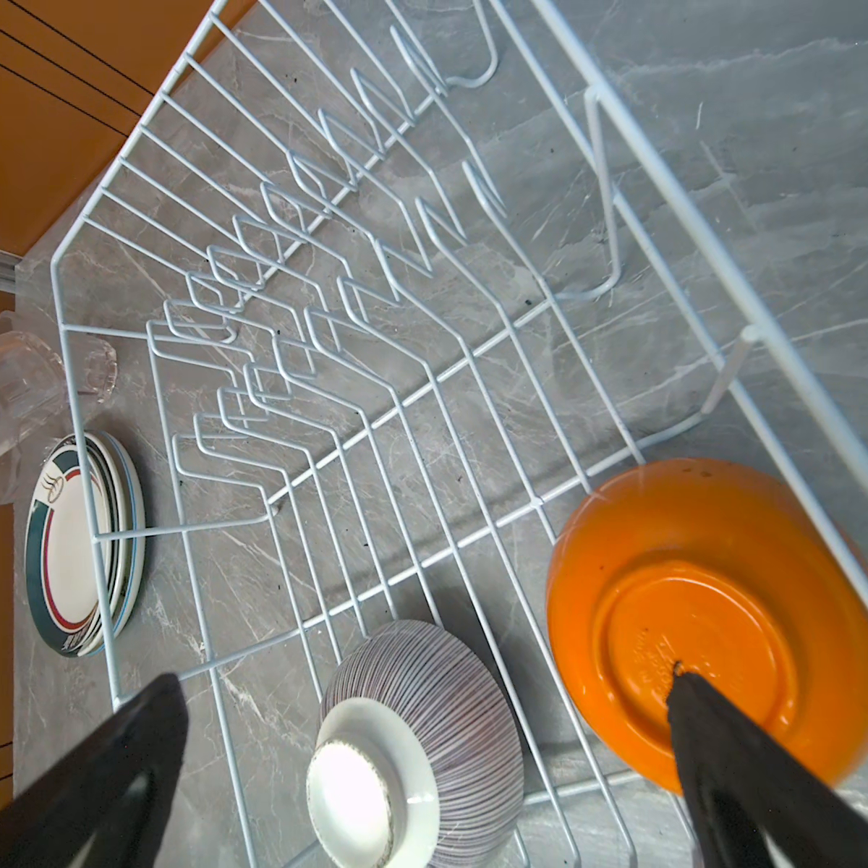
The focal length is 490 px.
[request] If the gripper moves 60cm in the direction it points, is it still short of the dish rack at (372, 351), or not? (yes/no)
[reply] No.
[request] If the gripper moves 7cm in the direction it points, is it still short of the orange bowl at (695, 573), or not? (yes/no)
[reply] No.
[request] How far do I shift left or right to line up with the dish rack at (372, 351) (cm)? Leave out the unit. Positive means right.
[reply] -3.3
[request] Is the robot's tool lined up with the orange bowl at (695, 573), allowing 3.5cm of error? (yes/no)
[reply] No.
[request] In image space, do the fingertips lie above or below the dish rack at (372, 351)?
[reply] Below.
